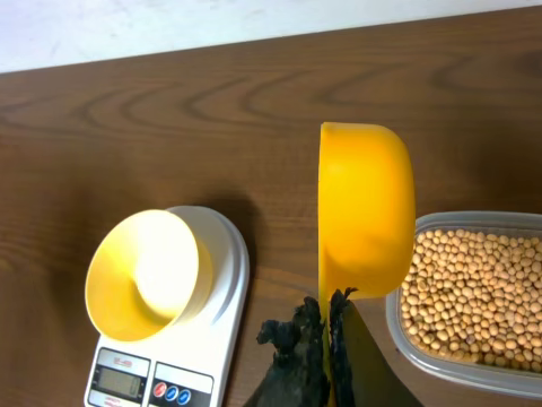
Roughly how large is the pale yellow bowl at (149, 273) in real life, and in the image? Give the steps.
Physical span ≈ 12.1 cm
Edges: (86, 302), (202, 246)
Apparent span = √((202 - 86)² + (302 - 246)²) = 129 px
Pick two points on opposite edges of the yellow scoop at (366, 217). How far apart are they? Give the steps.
Physical span ≈ 5.6 cm
Edges: (366, 124), (366, 296)
Apparent span = 296 - 124 = 172 px
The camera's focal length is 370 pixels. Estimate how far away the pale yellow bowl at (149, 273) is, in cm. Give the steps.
Distance = focal length × physical span / apparent span = 370 × 12.1 / 129 = 34.7 cm
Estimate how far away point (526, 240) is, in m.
0.28
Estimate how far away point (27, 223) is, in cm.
51.0
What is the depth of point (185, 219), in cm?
38.9
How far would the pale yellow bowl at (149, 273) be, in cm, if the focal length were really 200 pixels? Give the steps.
Distance = focal length × physical span / apparent span = 200 × 12.1 / 129 = 18.8 cm
